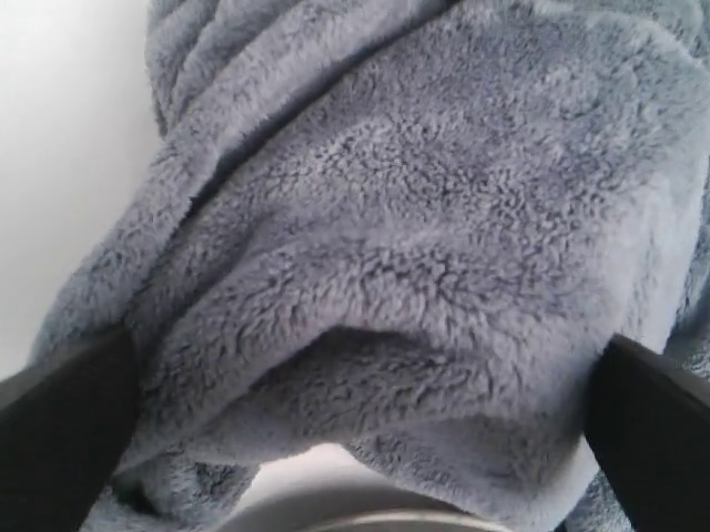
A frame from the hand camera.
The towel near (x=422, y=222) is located 4.1 cm from the end effector's fingertips.
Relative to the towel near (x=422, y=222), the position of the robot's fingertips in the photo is lower.
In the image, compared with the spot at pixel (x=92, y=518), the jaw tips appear higher.
